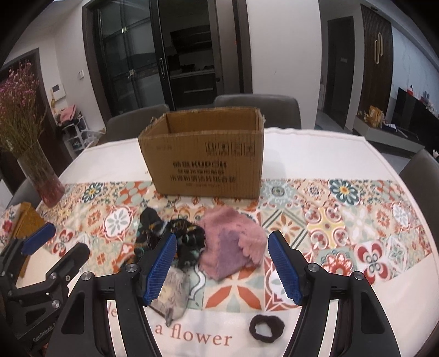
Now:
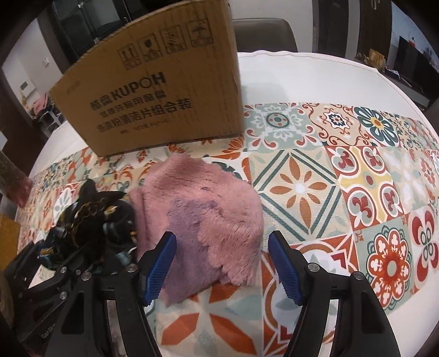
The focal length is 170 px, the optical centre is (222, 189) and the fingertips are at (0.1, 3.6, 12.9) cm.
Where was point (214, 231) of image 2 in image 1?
[246, 241]
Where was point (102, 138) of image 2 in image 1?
[170, 183]
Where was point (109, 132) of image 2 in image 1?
[177, 182]
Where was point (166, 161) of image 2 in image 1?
[216, 208]
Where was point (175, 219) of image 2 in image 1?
[223, 238]
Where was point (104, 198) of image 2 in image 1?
[185, 221]
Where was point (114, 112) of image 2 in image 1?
[188, 172]
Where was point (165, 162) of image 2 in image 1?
[216, 209]
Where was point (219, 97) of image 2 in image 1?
[250, 179]
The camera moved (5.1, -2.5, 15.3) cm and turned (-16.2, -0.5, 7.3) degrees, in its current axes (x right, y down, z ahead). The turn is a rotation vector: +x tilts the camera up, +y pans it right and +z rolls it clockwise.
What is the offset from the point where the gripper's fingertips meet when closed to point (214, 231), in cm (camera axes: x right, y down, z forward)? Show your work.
In image 1: (246, 241)
Lens distortion: too large to triangulate
Depth by eye ≈ 10.8 cm
Right of the camera = (x - centre x) * depth / focal length = (214 - 222) * 10.8 / 170 = -0.5 cm
Down from the camera = (y - centre y) * depth / focal length = (231 - 189) * 10.8 / 170 = 2.7 cm
From the fingertips = (right, down, depth) - fingertips = (-0.5, 2.7, 10.8) - (0.1, 3.6, 12.9) = (-0.6, -0.9, -2.1) cm
Between the fingers? maybe
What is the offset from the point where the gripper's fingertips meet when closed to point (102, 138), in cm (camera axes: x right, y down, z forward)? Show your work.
In image 1: (170, 183)
Lens distortion: too large to triangulate
Depth by eye ≈ 18.3 cm
Right of the camera ≈ -16.4 cm
Down from the camera ≈ -7.0 cm
From the fingertips = (right, down, depth) - fingertips = (-16.4, -7.0, 18.3) - (0.1, 3.6, 12.9) = (-16.5, -10.6, 5.4) cm
Between the fingers? no
